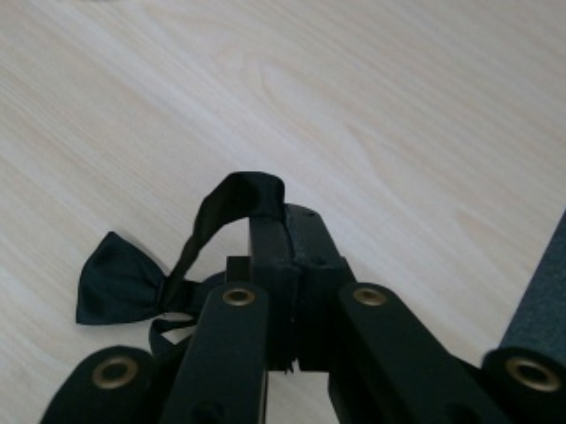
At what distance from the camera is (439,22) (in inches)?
11.49

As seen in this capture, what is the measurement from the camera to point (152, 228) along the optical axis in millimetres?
211

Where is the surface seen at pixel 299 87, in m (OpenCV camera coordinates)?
(0.010, -0.082, 0.253)

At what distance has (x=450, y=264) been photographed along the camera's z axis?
0.797 feet

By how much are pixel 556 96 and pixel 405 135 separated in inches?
4.84

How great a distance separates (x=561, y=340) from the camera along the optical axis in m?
0.925

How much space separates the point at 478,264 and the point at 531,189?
0.220 feet

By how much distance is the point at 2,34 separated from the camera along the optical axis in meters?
0.223

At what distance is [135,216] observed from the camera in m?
0.211

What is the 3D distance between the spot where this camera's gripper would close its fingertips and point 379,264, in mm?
137

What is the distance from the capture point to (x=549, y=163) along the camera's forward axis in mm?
276

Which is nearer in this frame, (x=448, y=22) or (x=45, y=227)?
(x=45, y=227)

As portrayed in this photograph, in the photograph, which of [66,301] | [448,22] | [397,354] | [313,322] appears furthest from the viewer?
[448,22]

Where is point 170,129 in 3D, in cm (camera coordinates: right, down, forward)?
(-6.8, -5.0, 22.8)

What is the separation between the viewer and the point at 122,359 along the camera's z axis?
6.0 cm

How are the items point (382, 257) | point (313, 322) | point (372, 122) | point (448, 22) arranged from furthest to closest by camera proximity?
1. point (448, 22)
2. point (372, 122)
3. point (382, 257)
4. point (313, 322)

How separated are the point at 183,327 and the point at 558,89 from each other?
0.306 m

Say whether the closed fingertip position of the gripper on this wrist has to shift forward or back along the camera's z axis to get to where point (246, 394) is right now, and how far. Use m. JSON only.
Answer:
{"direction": "back", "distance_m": 0.061}

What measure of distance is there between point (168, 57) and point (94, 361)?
0.224 meters

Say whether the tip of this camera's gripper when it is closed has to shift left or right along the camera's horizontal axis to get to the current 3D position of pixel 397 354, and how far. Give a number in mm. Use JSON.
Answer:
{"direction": "right", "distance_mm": 19}

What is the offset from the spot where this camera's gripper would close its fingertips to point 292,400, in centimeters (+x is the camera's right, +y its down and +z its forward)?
(0.7, 9.3, 9.1)

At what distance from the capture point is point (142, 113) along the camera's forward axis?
8.93 inches

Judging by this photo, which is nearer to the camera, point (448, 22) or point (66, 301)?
point (66, 301)

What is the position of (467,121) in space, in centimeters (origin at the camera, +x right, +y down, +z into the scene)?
(12.4, -6.2, 27.2)

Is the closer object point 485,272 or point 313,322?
point 313,322

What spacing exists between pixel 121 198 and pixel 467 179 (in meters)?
0.217

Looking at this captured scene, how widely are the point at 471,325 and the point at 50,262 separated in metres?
0.242
